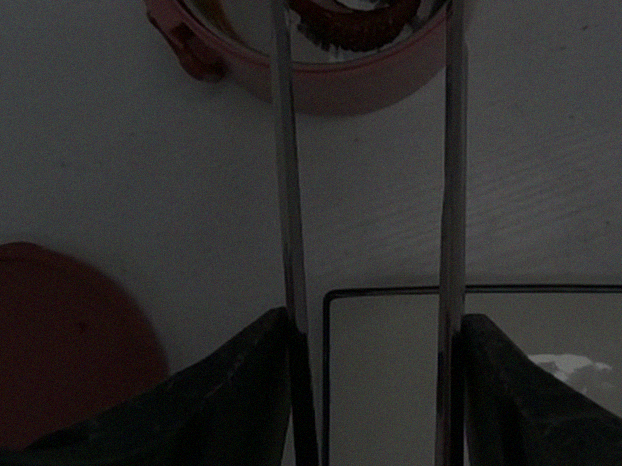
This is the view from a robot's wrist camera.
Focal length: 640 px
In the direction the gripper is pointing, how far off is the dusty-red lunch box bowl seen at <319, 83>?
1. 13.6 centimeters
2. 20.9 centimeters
1. 13.6 centimeters
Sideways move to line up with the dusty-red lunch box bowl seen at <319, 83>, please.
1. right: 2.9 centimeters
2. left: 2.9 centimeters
2. left: 2.9 centimeters
